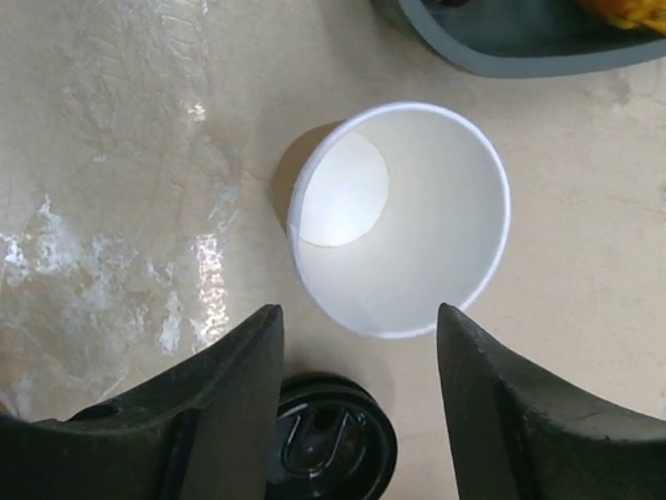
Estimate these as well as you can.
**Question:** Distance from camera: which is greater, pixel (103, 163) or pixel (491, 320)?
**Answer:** pixel (491, 320)

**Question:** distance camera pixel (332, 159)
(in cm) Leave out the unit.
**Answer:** 26.7

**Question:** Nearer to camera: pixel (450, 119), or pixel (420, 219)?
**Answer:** pixel (450, 119)

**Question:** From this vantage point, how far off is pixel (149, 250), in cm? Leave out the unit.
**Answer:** 25.1

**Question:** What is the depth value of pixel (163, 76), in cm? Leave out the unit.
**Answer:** 23.3

